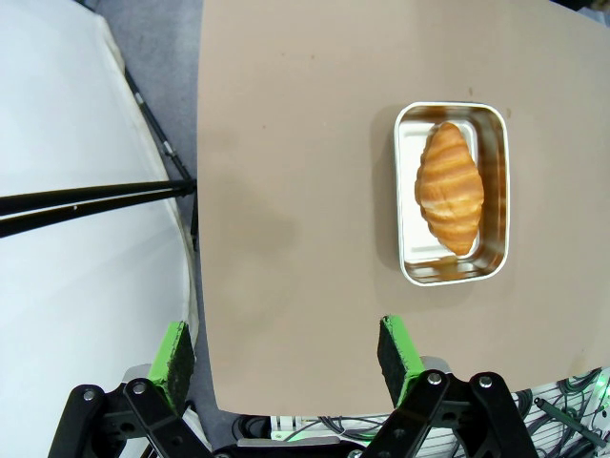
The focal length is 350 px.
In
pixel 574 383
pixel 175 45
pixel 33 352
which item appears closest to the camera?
pixel 33 352

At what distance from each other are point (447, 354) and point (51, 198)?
0.564 m

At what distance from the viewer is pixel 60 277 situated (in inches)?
24.60

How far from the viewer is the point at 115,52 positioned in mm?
1091

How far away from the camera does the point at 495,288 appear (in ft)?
1.288

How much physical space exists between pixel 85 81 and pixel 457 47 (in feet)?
3.540

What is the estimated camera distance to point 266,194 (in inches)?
14.93

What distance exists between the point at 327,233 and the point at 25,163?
0.678m

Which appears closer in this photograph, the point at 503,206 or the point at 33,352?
the point at 503,206

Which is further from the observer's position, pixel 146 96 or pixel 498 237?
pixel 146 96

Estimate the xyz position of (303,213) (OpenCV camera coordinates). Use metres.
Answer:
(0.006, -0.026, 0.382)

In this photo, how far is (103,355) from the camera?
2.265ft

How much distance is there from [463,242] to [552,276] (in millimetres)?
178

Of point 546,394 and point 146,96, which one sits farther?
point 146,96

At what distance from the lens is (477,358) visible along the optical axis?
0.412 metres

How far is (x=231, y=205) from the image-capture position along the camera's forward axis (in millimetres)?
382

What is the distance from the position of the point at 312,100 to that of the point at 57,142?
722 mm

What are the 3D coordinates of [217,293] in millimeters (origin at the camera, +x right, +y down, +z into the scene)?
(-96, 68, 403)

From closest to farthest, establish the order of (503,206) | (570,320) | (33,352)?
(503,206), (570,320), (33,352)

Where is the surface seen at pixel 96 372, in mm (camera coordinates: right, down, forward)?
(-455, 308, 651)

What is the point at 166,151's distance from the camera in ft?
3.816

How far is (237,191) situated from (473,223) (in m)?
0.262

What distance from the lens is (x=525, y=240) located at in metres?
0.379
